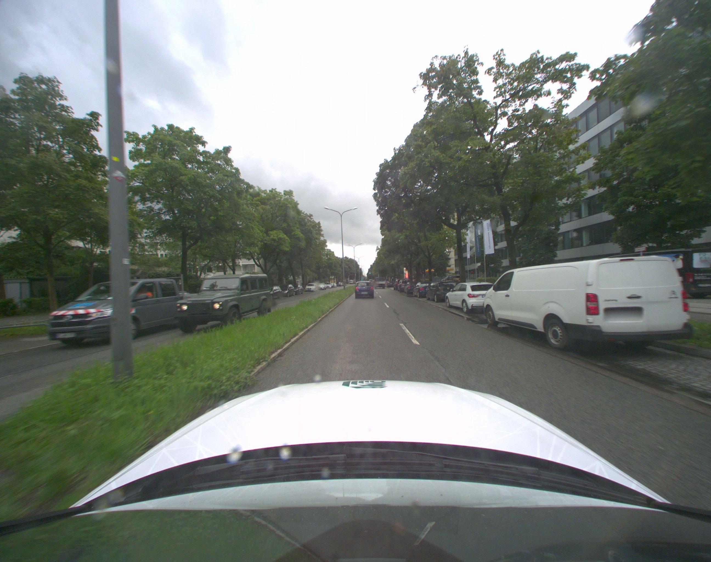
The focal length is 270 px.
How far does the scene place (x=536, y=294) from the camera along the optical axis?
6.55m

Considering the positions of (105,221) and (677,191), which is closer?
(677,191)

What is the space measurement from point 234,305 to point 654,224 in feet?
86.2

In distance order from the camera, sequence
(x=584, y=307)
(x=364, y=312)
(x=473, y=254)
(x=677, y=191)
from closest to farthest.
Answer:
1. (x=584, y=307)
2. (x=677, y=191)
3. (x=364, y=312)
4. (x=473, y=254)

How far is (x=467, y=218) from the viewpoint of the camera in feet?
66.2

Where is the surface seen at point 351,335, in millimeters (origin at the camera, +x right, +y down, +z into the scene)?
(-242, 1562, 7500)

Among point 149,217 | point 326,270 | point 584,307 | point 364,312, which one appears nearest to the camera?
point 584,307

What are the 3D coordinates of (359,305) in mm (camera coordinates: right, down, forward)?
(-76, 1629, 17044)

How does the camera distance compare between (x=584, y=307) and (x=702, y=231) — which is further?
(x=702, y=231)

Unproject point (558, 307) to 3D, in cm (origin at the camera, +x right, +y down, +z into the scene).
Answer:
(431, 60, 579)

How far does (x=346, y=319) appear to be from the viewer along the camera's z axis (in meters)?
10.8

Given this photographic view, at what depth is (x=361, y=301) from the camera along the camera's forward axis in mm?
19757

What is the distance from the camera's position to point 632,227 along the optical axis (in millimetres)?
18741

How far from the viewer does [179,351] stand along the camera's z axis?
3.93 m

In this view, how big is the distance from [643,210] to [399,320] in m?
20.5

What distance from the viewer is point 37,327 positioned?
10580 mm

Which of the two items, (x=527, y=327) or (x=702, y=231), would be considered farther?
(x=702, y=231)

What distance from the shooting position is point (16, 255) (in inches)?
699

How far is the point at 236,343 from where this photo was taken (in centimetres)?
496

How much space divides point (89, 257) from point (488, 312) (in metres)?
25.9

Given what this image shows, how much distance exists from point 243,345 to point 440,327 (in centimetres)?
628

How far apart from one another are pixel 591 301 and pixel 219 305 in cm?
1030

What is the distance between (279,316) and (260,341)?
3.91 meters
